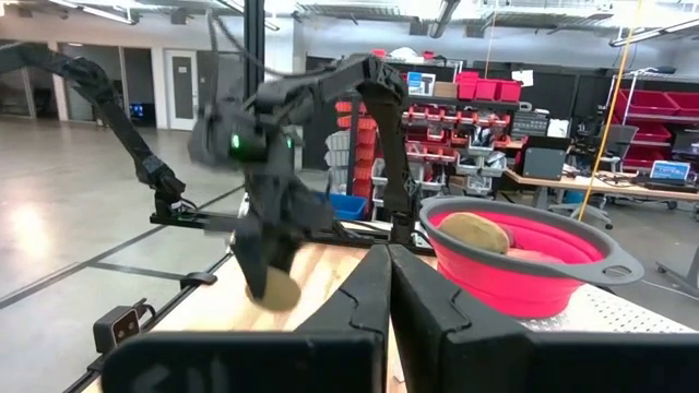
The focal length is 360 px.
- Is pixel 314,295 more than 0.4 meters from where the picture was taken?
- Yes
- What distance separates pixel 25,349 from the camera?
- 1.62 meters, roughly.
- In this image, which is closer: pixel 540,233 or pixel 296,22?
- Pixel 540,233 sits closer.
- Distance from camera: which is greater, pixel 44,116 or pixel 288,176?
- Pixel 44,116.
- the depth at pixel 151,121?
- About 5.46 meters from the camera.
- Estimate, in the real 3D scene, the distance from pixel 44,116 to pixel 314,295.
- ~7.18 meters
- Can you measure pixel 25,349 to pixel 540,233?
- Close to 2.19 meters.
